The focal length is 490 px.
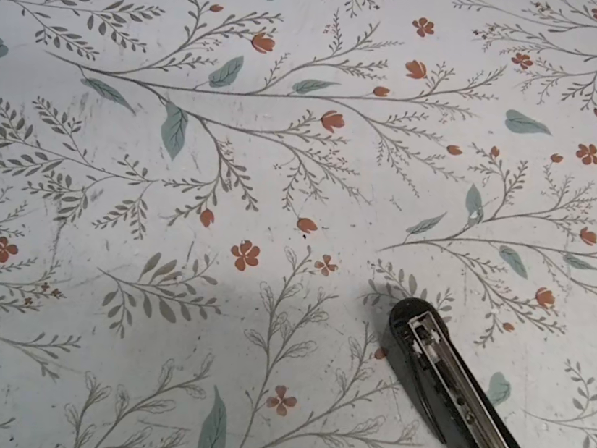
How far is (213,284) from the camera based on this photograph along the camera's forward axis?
26.7cm

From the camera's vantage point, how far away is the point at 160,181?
11.70 inches

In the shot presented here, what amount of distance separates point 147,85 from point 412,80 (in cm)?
17.4

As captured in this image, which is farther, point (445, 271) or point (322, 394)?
point (445, 271)

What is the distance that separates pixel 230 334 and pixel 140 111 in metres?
0.148

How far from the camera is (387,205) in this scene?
0.976 ft

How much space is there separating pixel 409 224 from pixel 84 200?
188 mm

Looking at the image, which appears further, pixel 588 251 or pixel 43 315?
pixel 588 251

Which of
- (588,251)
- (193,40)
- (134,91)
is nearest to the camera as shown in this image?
(588,251)

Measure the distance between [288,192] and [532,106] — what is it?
182 mm

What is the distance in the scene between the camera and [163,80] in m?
0.334

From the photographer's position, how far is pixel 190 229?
0.929ft

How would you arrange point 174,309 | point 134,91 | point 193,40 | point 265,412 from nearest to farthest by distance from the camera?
1. point 265,412
2. point 174,309
3. point 134,91
4. point 193,40

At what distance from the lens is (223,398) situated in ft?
0.780

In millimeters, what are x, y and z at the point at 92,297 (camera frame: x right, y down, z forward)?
(-108, 38, 261)

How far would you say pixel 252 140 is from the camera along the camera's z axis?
12.41 inches

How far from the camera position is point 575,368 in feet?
0.830

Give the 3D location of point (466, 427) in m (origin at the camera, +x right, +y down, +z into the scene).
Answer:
(0.077, 0.087, 0.209)

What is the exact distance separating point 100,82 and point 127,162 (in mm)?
60

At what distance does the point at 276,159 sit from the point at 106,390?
0.156 m

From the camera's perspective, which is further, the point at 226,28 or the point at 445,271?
the point at 226,28

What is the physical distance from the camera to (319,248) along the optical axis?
28.1 cm

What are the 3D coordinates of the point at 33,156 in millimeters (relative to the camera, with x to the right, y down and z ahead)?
(-152, -34, 301)
